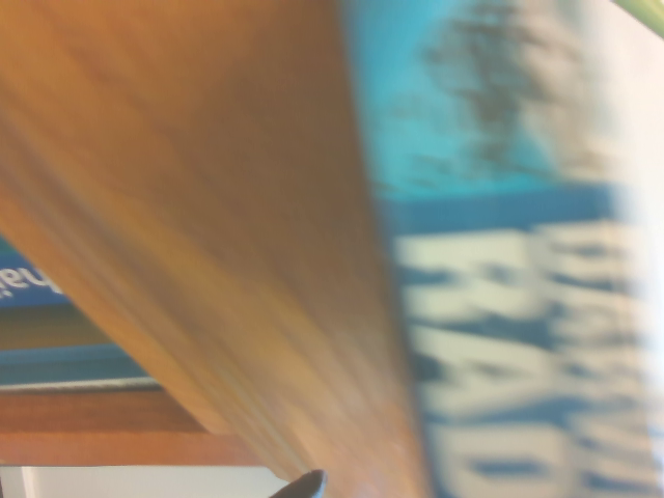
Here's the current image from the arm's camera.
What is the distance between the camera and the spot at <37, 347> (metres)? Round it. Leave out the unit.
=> 0.28
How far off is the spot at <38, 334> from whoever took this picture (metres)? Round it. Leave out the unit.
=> 0.28
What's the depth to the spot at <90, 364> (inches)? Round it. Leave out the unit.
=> 11
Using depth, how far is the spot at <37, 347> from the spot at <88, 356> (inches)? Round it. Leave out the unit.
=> 1
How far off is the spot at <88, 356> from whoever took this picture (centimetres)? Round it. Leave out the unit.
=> 28
